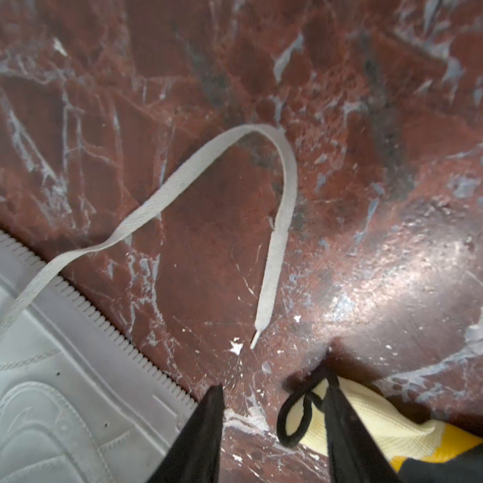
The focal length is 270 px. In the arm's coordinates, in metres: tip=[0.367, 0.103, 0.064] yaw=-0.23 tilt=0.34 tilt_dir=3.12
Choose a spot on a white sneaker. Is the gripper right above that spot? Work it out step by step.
White sneaker: at (67, 409)
Spot straight below the gripper: (302, 294)
Offset right in the image: about -0.128 m
Offset up in the image: about -0.075 m
Image right, in the arm's axes = (cos(yaw), sin(yaw)) = (cos(-0.23), sin(-0.23)) = (0.974, -0.228)
Image up, in the arm's axes = (-sin(yaw), cos(yaw)) = (0.228, 0.974)
Move = offset right * image right + offset up * image up = -0.128 * (0.974, -0.228) + (-0.075) * (0.228, 0.974) = (-0.142, -0.044) m
Goal = tip + move = (0.367, 0.103) + (-0.142, -0.044) = (0.225, 0.059) m
Length of the move = sqrt((-0.142)^2 + (-0.044)^2) = 0.149 m
Lined up (within 0.02 m)? 0.149 >= 0.02, so no
